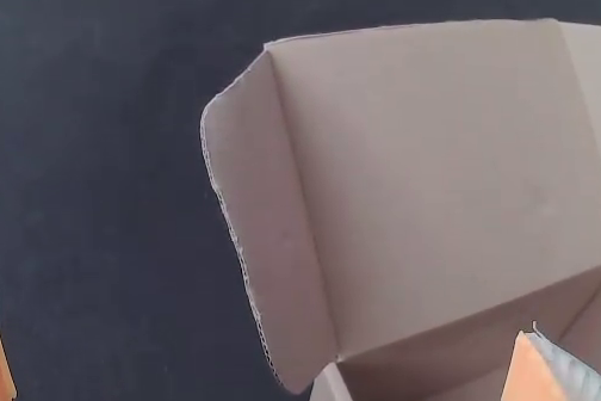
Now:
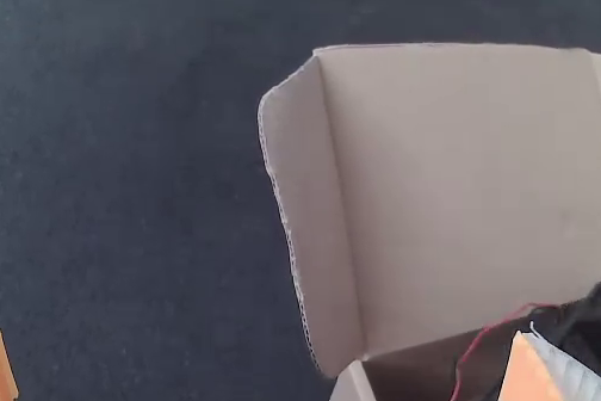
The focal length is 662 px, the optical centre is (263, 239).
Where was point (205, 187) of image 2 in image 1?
[175, 189]
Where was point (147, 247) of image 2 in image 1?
[120, 255]
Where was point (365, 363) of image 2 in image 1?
[340, 364]
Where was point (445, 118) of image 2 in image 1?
[407, 104]
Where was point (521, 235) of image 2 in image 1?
[496, 219]
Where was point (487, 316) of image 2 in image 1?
[465, 305]
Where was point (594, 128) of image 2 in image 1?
[566, 100]
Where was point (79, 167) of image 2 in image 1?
[48, 179]
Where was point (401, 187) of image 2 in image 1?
[365, 180]
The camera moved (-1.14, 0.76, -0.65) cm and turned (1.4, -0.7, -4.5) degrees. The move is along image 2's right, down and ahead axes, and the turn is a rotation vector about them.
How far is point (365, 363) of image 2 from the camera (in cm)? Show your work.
In image 1: (340, 364)
Lens distortion: small
Corrected for the turn = (340, 364) rotated by (-1.4, 0.7, 4.5) degrees = (338, 387)
Disparity in x = 338 − 365 = -27 px
Pixels from centre = 338 − 263 = 75 px
Depth = (focal length × move right − pixels from centre × move ahead) ÷ disparity = (662 × (-1.14) − 75 × (-0.65)) ÷ (-27) = (-754.68 − (-48.75)) ÷ (-27) = -705.93 ÷ (-27) = 26.1 cm
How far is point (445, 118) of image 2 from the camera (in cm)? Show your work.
In image 1: (407, 104)
Lens distortion: too large to triangulate
Depth ≈ 27.3 cm
